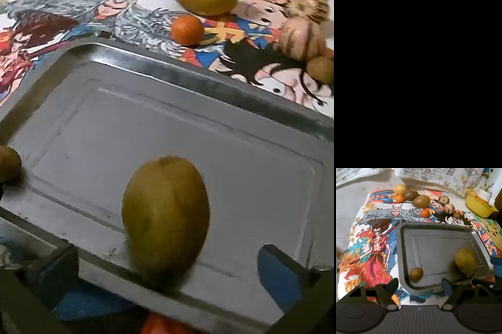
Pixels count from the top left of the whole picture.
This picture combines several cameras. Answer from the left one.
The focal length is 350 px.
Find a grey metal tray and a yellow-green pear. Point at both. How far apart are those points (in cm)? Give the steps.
Grey metal tray: pixel (257, 105), depth ≈ 29.3 cm
Yellow-green pear: pixel (165, 215), depth ≈ 18.5 cm
Gap in the image plane ≈ 11.2 cm
Depth gap = 29.3 - 18.5 = 10.8 cm
Straight-line distance = √(gap in the image plane² + depth gap²) = √(11.2² + 10.8²) = 15.6 cm
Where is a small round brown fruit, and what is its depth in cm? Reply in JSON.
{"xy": [2, 163], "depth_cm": 22.8}
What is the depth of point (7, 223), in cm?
21.0
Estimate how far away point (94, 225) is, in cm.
23.0
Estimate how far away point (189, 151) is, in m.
0.27
